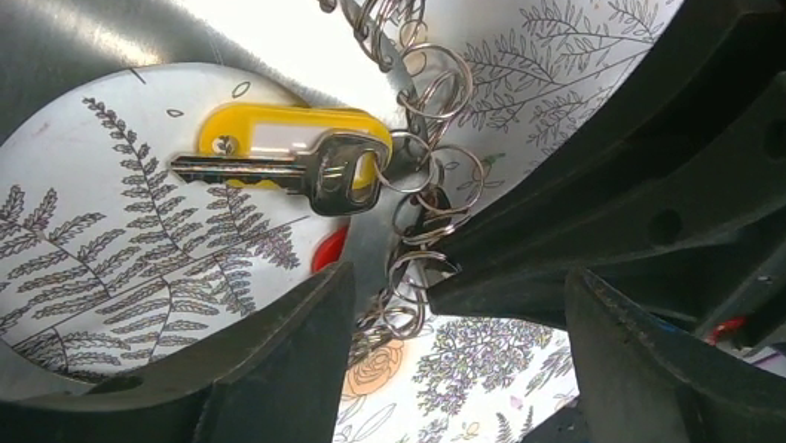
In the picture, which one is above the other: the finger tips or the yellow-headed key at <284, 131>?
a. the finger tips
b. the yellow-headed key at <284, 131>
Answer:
b.
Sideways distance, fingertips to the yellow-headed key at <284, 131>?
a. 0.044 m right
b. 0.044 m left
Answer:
b.
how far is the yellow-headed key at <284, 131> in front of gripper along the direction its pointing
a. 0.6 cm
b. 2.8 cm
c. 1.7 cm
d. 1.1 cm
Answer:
b.
